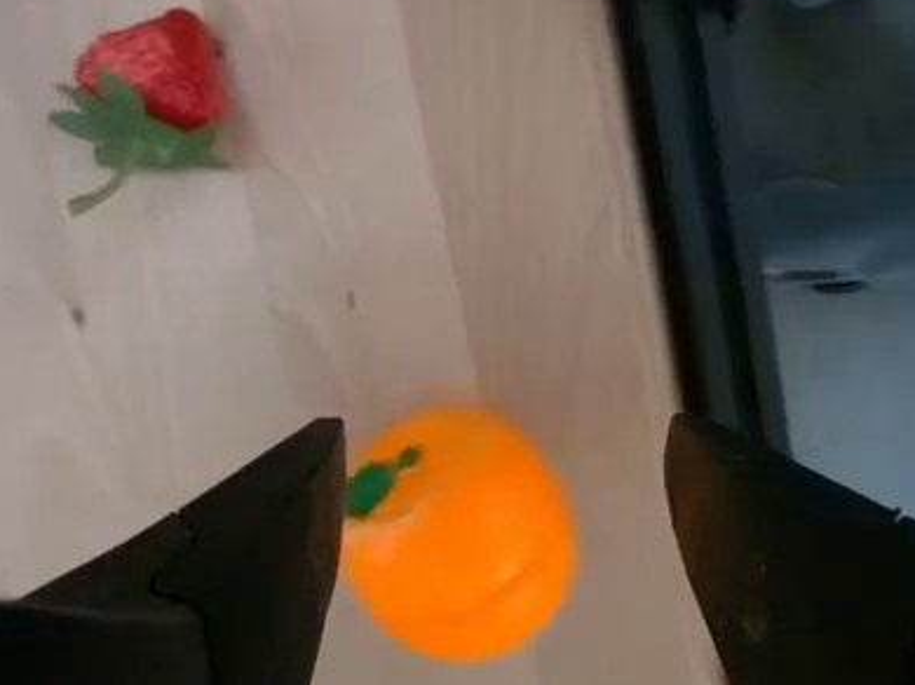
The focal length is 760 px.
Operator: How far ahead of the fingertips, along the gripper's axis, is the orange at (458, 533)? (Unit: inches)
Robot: 1.3
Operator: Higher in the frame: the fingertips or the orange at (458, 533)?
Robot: the fingertips
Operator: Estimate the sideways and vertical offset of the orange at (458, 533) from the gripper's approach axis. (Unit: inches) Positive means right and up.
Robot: (-0.1, -1.5)
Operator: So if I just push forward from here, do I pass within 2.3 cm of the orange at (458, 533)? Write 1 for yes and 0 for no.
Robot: 0
